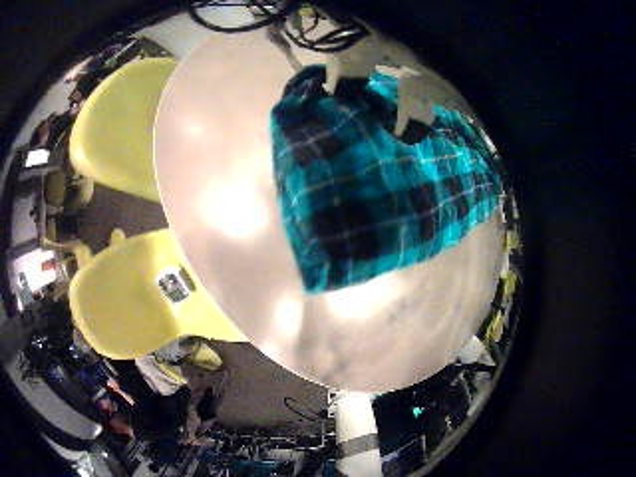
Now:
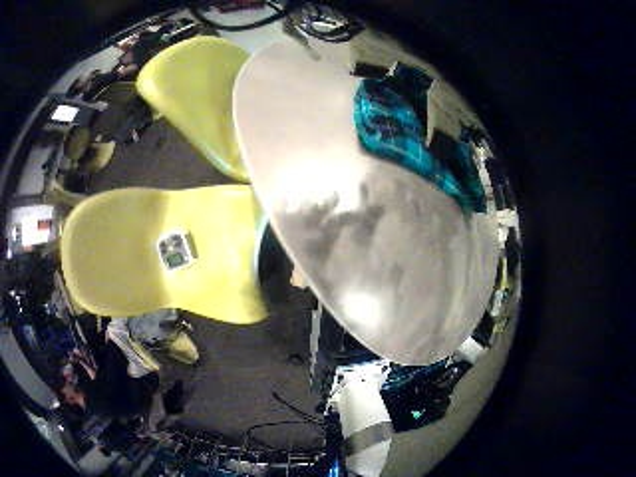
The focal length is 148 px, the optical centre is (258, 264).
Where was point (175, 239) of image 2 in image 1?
[171, 278]
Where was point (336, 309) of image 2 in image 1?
[304, 373]
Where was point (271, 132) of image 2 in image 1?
[201, 223]
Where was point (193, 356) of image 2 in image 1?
[217, 362]
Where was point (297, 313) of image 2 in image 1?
hidden
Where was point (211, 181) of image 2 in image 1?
hidden
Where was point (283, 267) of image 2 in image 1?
hidden
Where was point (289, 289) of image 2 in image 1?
hidden
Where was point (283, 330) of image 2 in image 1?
hidden
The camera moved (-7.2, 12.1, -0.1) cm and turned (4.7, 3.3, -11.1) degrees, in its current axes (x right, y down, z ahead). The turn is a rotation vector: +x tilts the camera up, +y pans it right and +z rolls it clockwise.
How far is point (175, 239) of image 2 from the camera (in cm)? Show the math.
In image 1: (171, 278)
Lens distortion: too large to triangulate
Depth by eye ≈ 51.4 cm
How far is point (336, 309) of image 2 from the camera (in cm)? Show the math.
In image 1: (304, 373)
Lens distortion: too large to triangulate
Depth by eye ≈ 16.3 cm
